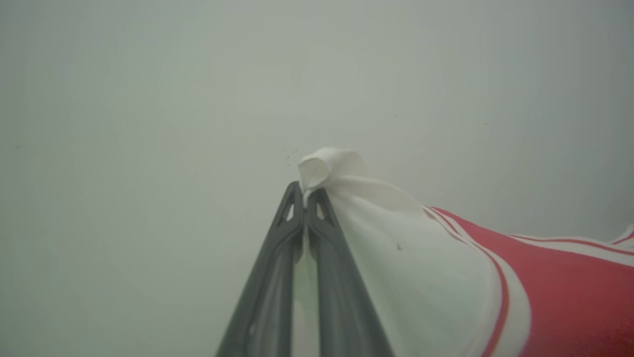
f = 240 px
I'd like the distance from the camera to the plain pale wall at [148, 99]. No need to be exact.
16 inches from the camera.
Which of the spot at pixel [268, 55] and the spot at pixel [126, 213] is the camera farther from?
I'd go with the spot at pixel [268, 55].
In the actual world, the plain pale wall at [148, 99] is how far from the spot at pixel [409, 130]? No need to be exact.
Around 19 inches.
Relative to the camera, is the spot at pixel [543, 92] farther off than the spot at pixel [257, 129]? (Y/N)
Y
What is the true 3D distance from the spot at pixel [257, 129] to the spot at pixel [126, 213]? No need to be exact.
10 inches
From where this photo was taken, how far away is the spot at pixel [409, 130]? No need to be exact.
I'd estimate 18 inches.
